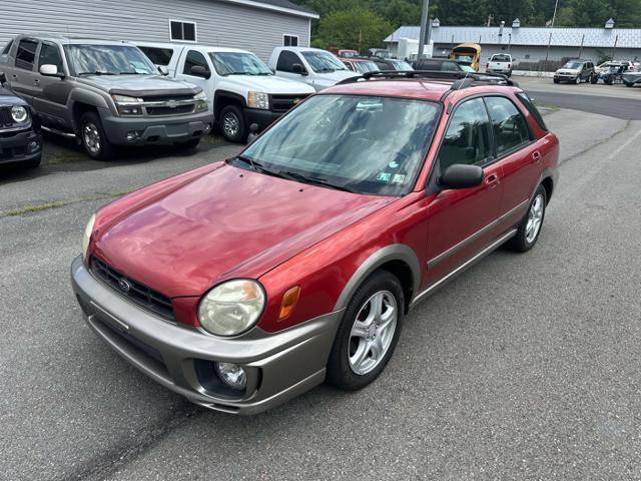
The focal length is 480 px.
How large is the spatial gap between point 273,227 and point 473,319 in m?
1.85

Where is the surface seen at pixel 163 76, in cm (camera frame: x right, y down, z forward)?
(-289, -302, 893)

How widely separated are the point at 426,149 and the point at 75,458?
2570 millimetres

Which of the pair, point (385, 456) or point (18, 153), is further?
point (18, 153)

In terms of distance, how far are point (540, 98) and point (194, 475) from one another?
89.0 feet

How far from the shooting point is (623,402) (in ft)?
9.02

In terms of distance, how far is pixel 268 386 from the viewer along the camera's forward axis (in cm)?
221

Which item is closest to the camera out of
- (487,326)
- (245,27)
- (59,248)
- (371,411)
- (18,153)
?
(371,411)

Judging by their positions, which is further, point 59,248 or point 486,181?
point 59,248

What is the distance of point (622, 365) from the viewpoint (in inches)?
122

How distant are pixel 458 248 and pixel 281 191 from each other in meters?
1.34

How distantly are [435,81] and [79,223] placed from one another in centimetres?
396

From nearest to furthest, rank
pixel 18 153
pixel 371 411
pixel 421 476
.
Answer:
pixel 421 476
pixel 371 411
pixel 18 153

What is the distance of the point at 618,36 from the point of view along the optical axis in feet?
201

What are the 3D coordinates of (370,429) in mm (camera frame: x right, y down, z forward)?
(257, 978, 2512)

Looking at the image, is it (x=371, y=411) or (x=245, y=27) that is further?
(x=245, y=27)

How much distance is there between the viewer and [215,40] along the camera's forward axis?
18.3m

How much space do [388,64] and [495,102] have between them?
15.7 metres

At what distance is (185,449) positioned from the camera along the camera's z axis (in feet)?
7.72

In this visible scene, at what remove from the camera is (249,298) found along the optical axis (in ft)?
7.10

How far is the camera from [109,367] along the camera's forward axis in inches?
115

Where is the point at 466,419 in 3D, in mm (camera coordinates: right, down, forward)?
(781, 958, 2598)

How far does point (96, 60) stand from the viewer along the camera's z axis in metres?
8.52
